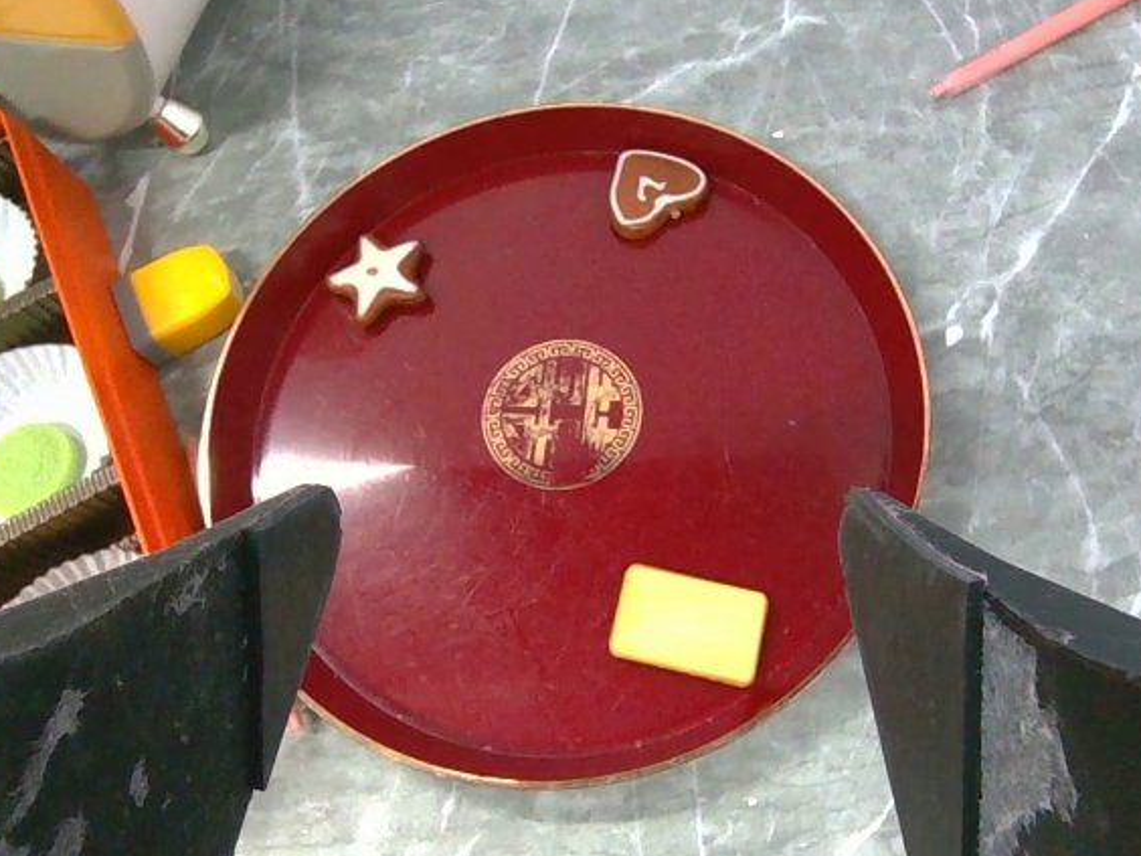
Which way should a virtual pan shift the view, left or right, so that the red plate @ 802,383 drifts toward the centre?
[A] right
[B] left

A

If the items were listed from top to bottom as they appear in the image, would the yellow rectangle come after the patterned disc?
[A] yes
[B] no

A

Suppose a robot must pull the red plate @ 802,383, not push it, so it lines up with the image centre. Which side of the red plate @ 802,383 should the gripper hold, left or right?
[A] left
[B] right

A

